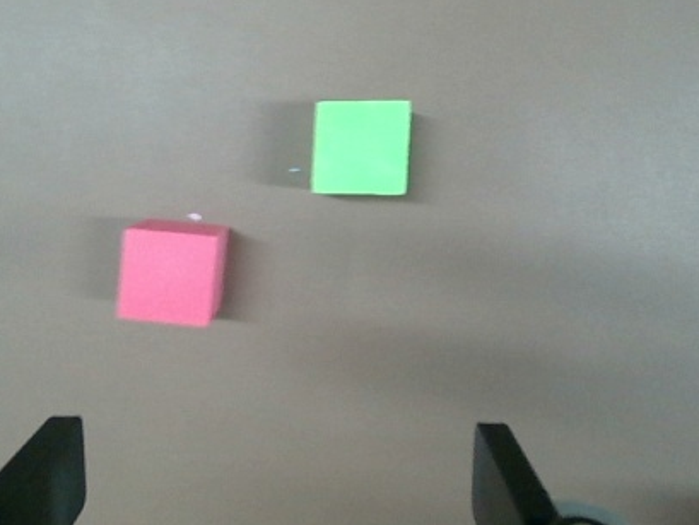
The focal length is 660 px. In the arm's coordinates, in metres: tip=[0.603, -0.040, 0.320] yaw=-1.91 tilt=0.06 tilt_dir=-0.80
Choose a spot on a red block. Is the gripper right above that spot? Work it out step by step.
Red block: pixel (173, 259)
Where the gripper would land: (297, 274)
Error right in the image ≈ -0.080 m
Error up in the image ≈ 0.020 m
Image right, in the arm's axes = (cos(yaw), sin(yaw)) = (cos(-1.91), sin(-1.91)) = (-0.333, -0.943)
Image up, in the arm's axes = (-sin(yaw), cos(yaw)) = (0.943, -0.333)
Move = error right · image right + error up · image up = -0.080 · (-0.333, -0.943) + 0.020 · (0.943, -0.333) = (0.045, 0.069) m
Target = tip + move = (0.603, -0.040) + (0.045, 0.069) = (0.648, 0.029) m
Distance to move = √(0.045² + 0.069²) = 0.082 m
Lined up (within 0.02 m)? 0.082 ≥ 0.02, so no
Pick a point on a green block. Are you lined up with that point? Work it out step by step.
Green block: pixel (363, 137)
Where the gripper would land: (297, 274)
Error right in the image ≈ 0.045 m
Error up in the image ≈ 0.095 m
Image right, in the arm's axes = (cos(yaw), sin(yaw)) = (cos(-1.91), sin(-1.91)) = (-0.333, -0.943)
Image up, in the arm's axes = (-sin(yaw), cos(yaw)) = (0.943, -0.333)
Move = error right · image right + error up · image up = 0.045 · (-0.333, -0.943) + 0.095 · (0.943, -0.333) = (0.075, -0.074) m
Target = tip + move = (0.603, -0.040) + (0.075, -0.074) = (0.678, -0.114) m
Distance to move = √(0.075² + (-0.074)²) = 0.105 m
Lined up (within 0.02 m)? 0.105 ≥ 0.02, so no
